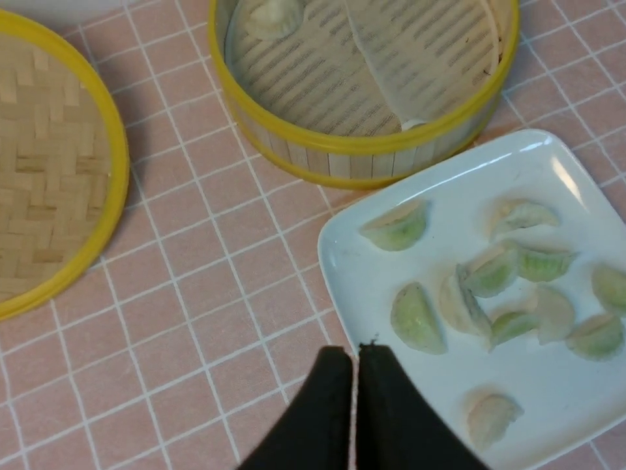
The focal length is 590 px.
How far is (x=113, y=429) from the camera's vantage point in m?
0.446

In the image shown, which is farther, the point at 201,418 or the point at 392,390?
the point at 201,418

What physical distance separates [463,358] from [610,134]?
0.244 meters

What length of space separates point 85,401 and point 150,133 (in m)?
0.234

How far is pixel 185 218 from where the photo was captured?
1.663ft

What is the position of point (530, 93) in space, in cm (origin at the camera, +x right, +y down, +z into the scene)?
(19.8, -12.9, 53.1)

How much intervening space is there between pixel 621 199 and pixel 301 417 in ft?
1.584

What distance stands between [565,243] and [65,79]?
0.438m

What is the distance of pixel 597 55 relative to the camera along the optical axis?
0.541 metres

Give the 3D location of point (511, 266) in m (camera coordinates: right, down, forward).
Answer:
(0.155, 0.025, 0.452)

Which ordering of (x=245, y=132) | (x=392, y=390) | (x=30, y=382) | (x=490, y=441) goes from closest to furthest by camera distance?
(x=392, y=390), (x=490, y=441), (x=30, y=382), (x=245, y=132)

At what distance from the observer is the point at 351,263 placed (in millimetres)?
472

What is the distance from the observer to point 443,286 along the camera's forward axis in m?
0.443

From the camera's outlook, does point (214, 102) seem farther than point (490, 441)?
Yes

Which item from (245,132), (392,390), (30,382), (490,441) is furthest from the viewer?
(245,132)

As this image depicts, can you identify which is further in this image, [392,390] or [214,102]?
[214,102]

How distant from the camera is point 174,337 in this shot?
0.469 meters

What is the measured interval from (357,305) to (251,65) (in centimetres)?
23.4

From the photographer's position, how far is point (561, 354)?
440mm

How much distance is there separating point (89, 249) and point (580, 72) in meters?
0.459

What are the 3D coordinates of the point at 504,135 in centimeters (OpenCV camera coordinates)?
(17.0, -8.8, 51.7)

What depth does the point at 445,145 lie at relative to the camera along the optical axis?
47.6 centimetres

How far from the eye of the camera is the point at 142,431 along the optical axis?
44.4 centimetres
